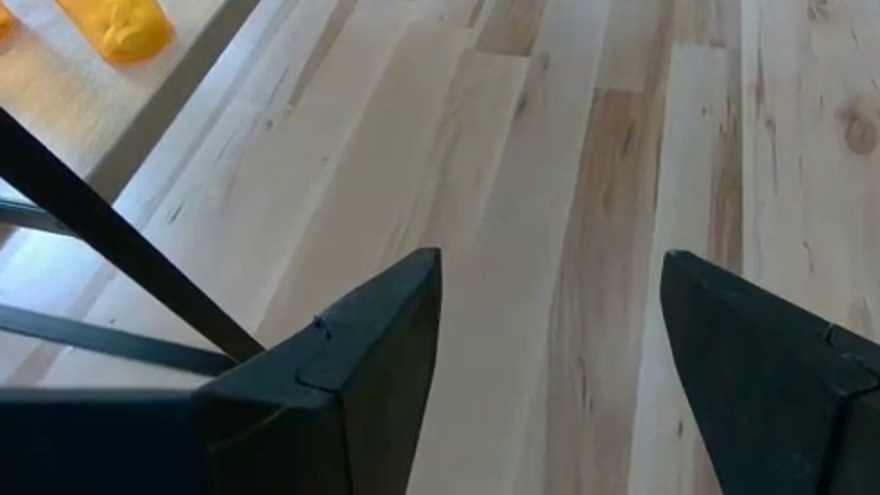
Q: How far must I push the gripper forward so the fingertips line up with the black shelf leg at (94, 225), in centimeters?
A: 4.0 cm ahead.
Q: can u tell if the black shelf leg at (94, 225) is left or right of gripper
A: The black shelf leg at (94, 225)? left.
